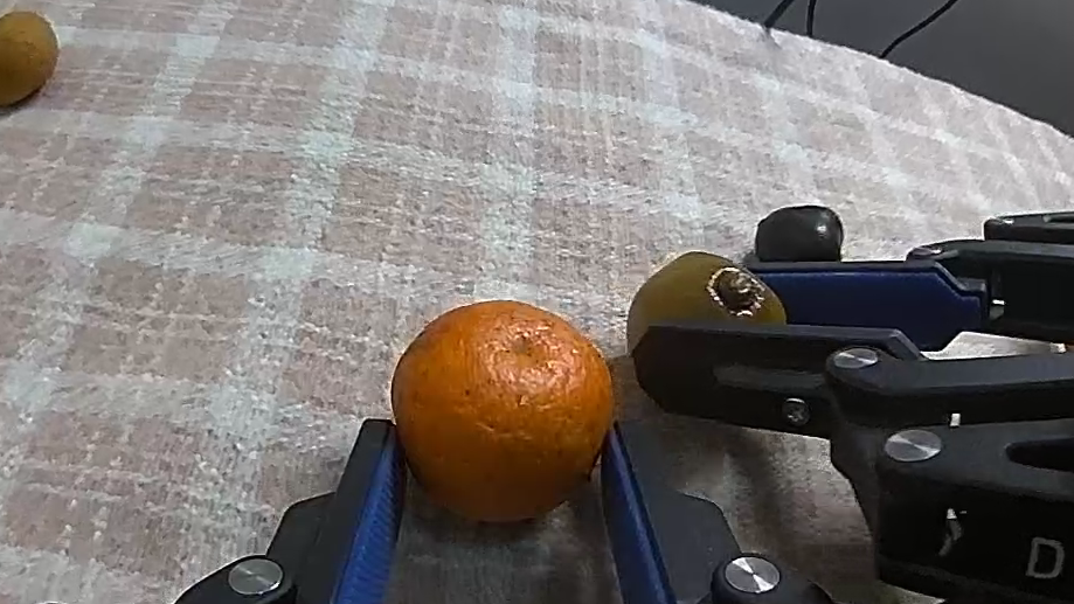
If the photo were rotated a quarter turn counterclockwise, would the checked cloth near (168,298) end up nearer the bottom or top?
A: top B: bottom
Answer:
B
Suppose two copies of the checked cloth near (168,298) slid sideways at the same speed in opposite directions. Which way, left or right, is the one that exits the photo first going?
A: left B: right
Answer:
A
